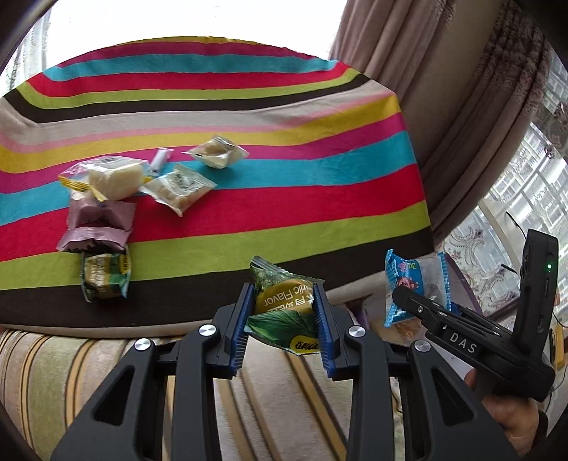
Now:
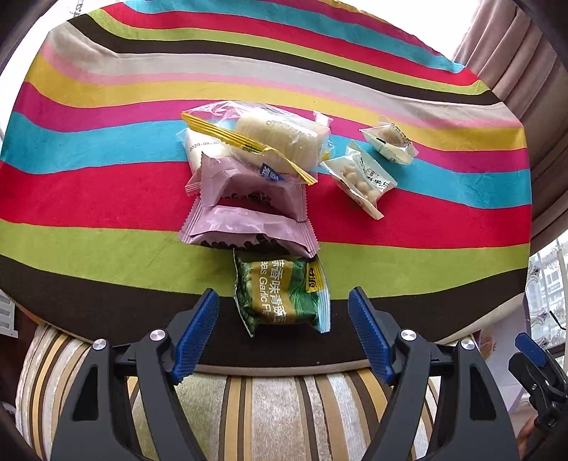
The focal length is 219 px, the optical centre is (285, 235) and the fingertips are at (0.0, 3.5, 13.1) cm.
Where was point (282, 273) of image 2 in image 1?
[104, 261]
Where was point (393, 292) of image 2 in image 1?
[198, 271]
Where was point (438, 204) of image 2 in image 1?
[275, 192]
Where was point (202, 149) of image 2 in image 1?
[73, 196]
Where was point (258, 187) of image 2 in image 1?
[99, 213]
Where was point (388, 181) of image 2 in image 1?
[201, 186]
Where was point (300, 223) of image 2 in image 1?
[127, 231]
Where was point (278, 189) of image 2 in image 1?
[108, 211]
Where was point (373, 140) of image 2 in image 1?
[196, 157]
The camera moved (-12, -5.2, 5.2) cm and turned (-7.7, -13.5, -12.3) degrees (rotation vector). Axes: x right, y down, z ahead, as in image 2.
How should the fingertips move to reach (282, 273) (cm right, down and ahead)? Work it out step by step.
In image 1: (104, 261)
Lens distortion: too large to triangulate
Depth ≈ 12.6 cm
Right of the camera = (x - centre x) · depth / focal length = (282 - 285) · 12.6 / 219 = -0.2 cm
Down from the camera = (y - centre y) · depth / focal length = (273 - 235) · 12.6 / 219 = 2.2 cm
From the fingertips = (right, down, depth) - fingertips = (-0.2, 2.2, 12.6) - (0.0, 3.5, 13.1) = (-0.2, -1.3, -0.5) cm
Is that point where the fingertips would close? maybe
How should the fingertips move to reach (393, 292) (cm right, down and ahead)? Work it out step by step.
In image 1: (198, 271)
Lens distortion: too large to triangulate
Depth ≈ 15.6 cm
Right of the camera ≈ 8.7 cm
Down from the camera ≈ 4.6 cm
From the fingertips = (right, down, depth) - fingertips = (8.7, 4.6, 15.6) - (0.0, 3.5, 13.1) = (8.7, 1.1, 2.5) cm
Is that point where the fingertips would close? no
